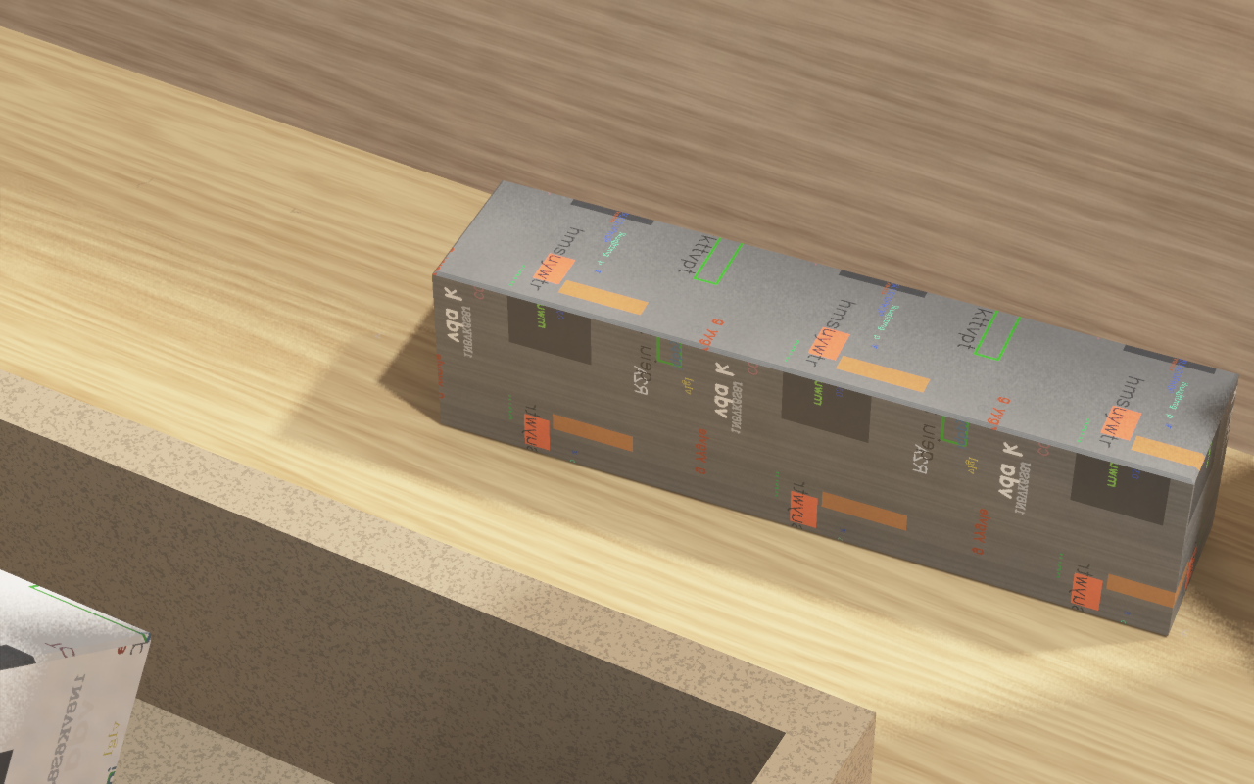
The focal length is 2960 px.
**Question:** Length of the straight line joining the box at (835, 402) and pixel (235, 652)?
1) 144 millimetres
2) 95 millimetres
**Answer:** 1)

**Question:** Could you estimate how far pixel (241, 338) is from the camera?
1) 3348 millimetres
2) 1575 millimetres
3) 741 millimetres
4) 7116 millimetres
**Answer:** 3)

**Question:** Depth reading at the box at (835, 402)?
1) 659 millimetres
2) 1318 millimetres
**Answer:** 1)

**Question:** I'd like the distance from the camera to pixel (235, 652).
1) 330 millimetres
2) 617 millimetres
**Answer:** 2)

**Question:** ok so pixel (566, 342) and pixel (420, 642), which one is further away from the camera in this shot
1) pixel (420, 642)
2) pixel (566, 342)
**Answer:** 2)

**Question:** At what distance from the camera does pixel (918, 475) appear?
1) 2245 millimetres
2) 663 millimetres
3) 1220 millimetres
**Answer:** 2)

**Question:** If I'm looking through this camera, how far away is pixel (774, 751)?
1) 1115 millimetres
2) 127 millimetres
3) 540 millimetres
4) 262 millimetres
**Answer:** 3)

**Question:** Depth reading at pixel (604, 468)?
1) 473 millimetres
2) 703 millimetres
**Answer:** 2)

